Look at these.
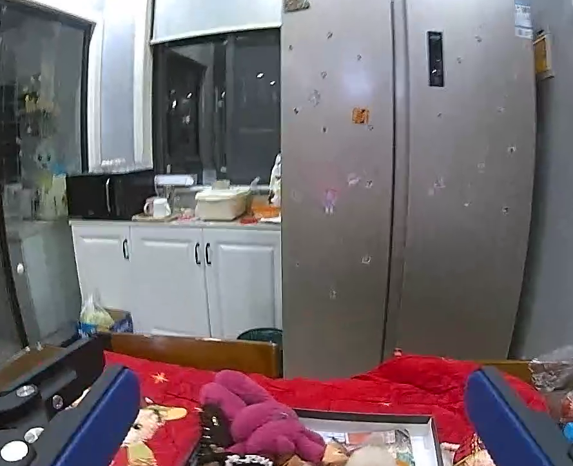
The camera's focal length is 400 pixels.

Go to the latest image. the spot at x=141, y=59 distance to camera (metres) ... 2.17
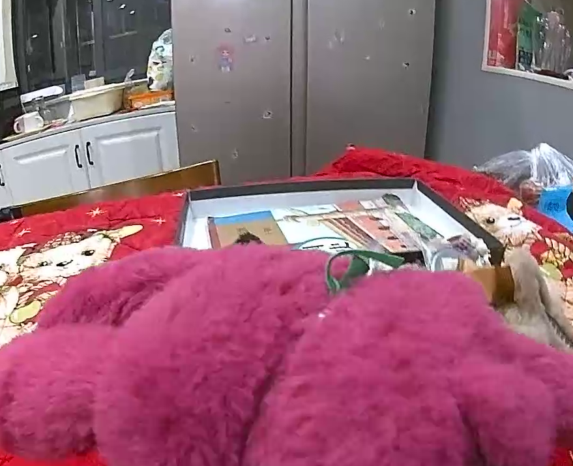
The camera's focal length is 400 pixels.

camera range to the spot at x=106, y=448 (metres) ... 0.07
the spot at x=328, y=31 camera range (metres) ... 1.24
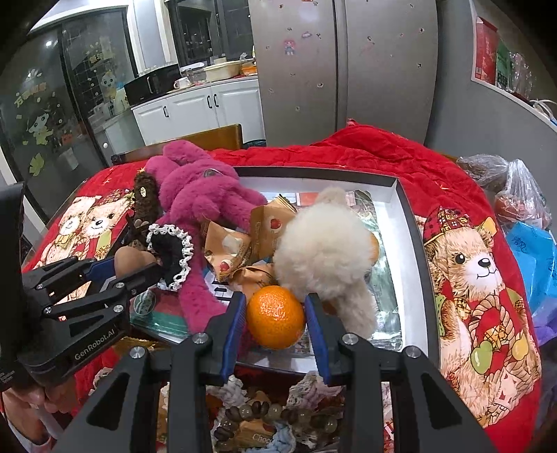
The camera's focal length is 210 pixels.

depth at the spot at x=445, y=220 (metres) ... 0.19
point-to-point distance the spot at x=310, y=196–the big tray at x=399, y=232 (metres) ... 0.11
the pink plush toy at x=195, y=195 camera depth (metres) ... 0.18
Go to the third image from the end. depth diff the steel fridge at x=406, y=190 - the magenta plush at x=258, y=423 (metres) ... 0.83
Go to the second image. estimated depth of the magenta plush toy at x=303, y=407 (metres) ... 0.07
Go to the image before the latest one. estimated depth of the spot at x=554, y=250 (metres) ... 0.41
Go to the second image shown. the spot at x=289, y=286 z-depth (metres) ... 0.09
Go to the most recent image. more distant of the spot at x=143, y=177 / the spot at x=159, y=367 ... spot at x=143, y=177
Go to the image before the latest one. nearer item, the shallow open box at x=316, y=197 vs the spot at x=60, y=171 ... shallow open box at x=316, y=197
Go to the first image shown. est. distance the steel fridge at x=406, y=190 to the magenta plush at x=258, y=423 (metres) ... 1.01
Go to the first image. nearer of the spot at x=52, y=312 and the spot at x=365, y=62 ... spot at x=365, y=62
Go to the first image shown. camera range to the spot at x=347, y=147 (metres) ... 1.30
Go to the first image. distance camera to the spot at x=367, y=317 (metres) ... 1.41
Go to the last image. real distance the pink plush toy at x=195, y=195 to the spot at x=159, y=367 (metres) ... 0.15
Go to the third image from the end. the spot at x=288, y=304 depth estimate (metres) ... 1.47
